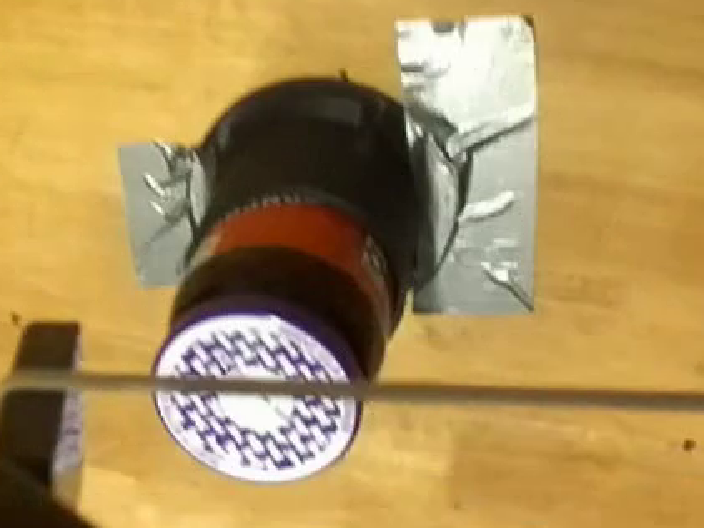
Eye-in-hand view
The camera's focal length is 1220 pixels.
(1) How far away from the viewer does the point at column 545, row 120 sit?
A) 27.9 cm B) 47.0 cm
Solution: B
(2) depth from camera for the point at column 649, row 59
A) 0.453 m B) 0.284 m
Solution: A
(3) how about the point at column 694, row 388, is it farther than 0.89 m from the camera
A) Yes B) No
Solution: B
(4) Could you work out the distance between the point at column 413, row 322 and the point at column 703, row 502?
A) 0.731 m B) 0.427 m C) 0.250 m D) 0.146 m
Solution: D
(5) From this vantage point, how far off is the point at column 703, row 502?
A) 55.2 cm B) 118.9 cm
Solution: A
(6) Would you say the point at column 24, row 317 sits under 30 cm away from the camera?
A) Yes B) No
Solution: B
